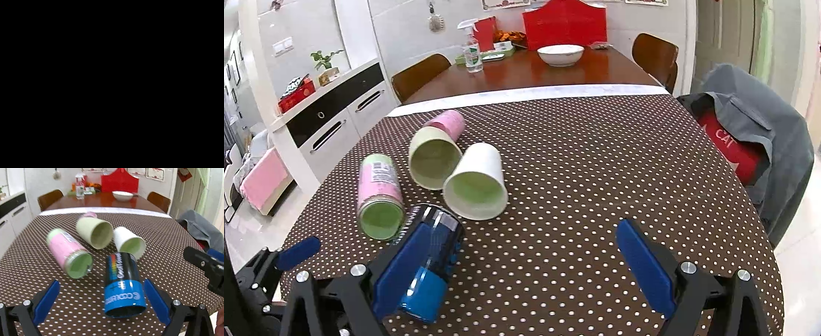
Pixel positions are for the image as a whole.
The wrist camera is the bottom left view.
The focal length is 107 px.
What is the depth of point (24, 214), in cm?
118.3
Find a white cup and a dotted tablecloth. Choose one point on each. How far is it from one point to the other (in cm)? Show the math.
White cup: at (128, 242), depth ≈ 26.6 cm
Dotted tablecloth: at (82, 316), depth ≈ 16.9 cm
Gap across the image ≈ 17.7 cm
Depth gap = 26.6 − 16.9 = 9.7 cm
Total distance = √(gap across the image² + depth gap²) = √(17.7² + 9.7²) = 20.2 cm
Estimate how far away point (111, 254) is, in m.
0.211
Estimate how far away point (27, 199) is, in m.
1.202
